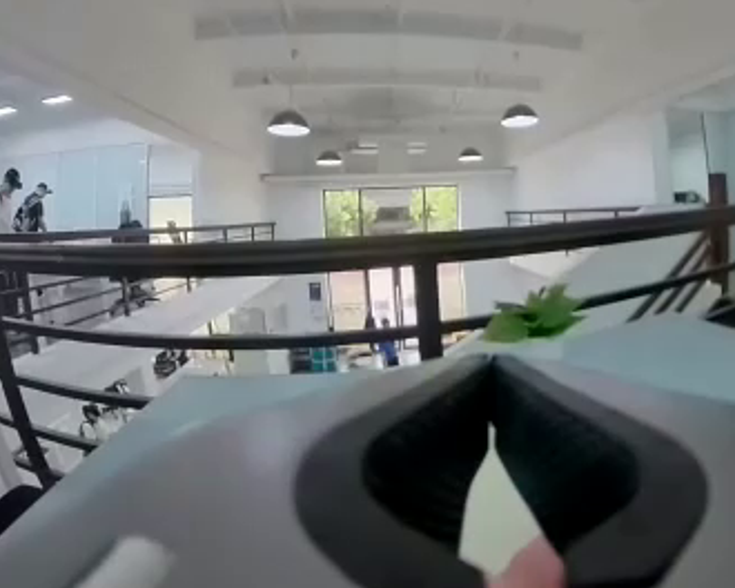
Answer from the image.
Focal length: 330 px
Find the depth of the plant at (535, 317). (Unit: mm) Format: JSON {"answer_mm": 539}
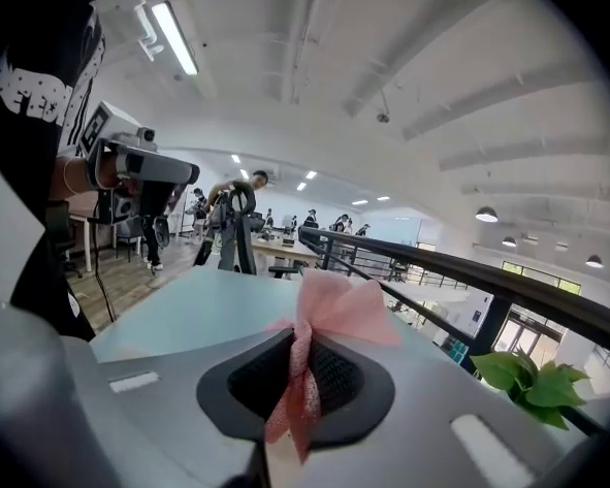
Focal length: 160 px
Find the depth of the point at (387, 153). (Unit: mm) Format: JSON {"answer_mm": 3454}
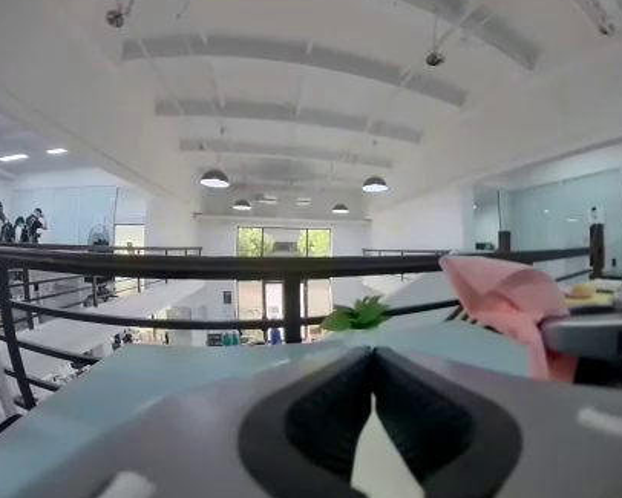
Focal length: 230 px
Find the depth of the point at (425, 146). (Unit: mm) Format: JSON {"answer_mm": 4900}
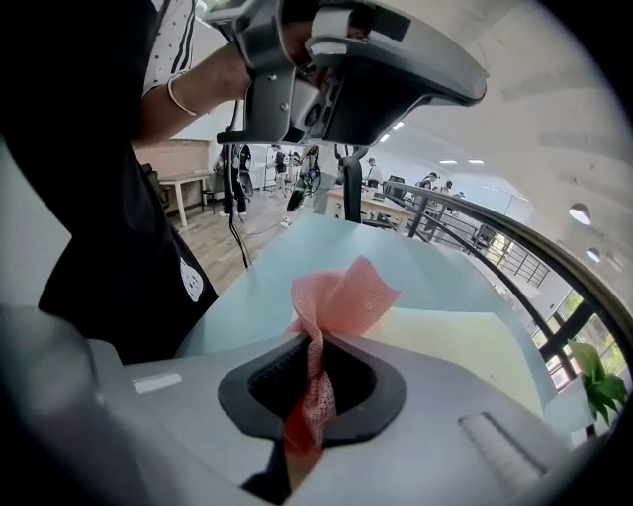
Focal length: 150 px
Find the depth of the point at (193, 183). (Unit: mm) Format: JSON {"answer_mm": 2561}
